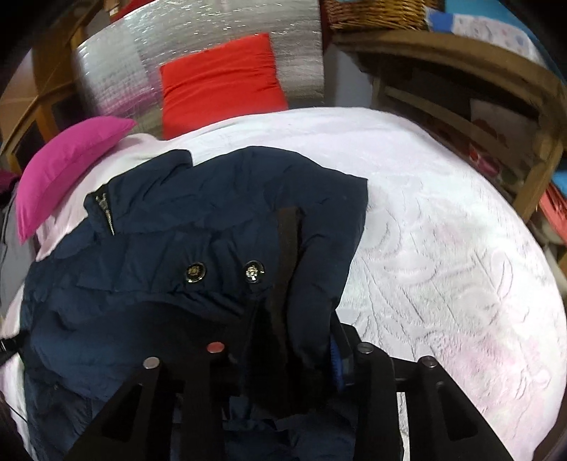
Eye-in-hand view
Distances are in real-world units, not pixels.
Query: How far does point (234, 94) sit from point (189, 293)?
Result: Estimated: 642 mm.
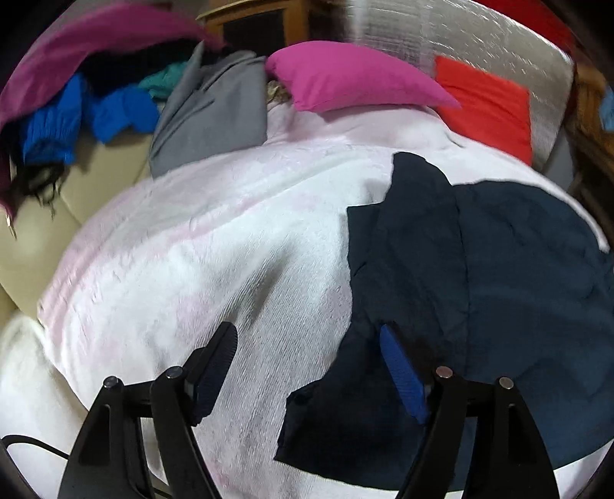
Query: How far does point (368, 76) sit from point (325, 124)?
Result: Estimated: 156 mm.
